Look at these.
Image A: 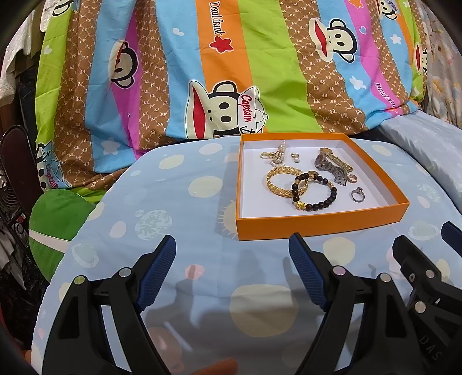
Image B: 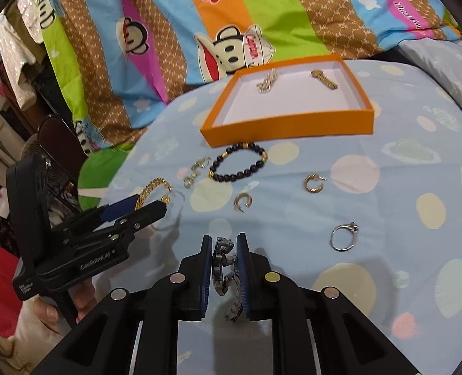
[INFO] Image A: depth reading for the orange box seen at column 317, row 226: 150mm
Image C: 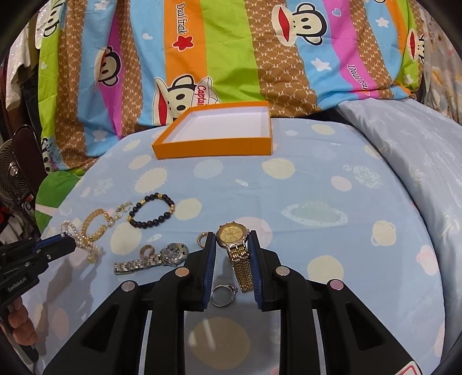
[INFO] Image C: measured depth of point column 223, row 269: 152mm
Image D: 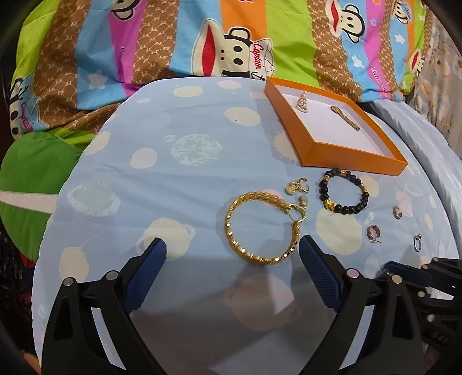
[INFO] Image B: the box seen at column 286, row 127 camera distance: 197mm
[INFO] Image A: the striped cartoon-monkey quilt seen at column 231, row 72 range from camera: 405mm
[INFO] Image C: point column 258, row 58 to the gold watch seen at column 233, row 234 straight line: 519mm
